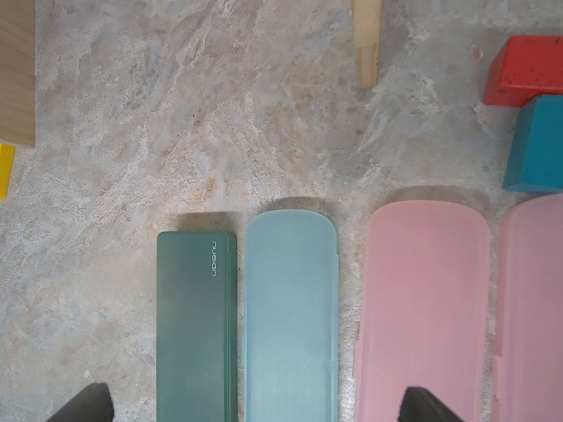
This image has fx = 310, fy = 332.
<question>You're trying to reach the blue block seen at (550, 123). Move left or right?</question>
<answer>Right.</answer>
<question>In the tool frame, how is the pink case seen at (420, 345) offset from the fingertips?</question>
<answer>Right: 11.8 cm, down: 8.6 cm, forward: 9.9 cm.</answer>
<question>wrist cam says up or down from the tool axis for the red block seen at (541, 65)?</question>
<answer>Up.</answer>
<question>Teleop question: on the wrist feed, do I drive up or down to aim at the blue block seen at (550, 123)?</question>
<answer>Up.</answer>
